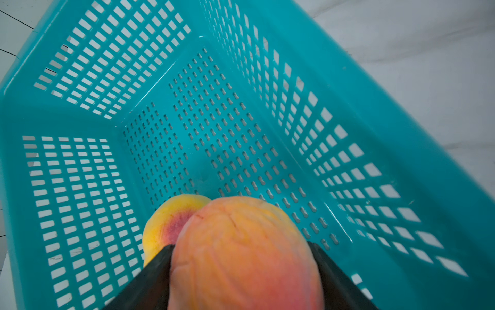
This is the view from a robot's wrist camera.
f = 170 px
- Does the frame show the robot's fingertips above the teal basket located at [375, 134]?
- No.
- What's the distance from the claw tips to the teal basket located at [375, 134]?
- 8.3 centimetres away.
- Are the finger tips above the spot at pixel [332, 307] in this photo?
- Yes.
